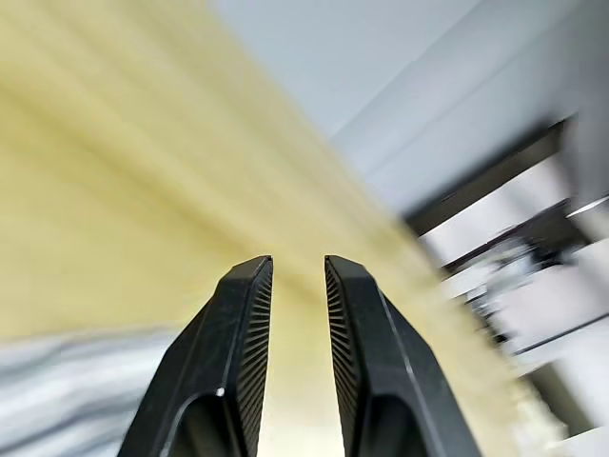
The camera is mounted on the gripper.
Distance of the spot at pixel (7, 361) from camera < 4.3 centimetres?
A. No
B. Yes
A.

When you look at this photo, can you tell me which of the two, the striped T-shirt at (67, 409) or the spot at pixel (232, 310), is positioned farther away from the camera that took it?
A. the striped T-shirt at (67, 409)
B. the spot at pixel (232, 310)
A.

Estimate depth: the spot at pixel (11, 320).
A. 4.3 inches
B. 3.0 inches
A.

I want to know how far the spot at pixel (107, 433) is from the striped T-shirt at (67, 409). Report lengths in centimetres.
1.7 centimetres.

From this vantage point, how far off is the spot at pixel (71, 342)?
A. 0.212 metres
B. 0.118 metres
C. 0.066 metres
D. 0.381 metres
B.

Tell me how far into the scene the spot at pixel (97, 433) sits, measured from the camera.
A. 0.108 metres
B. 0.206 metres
A.

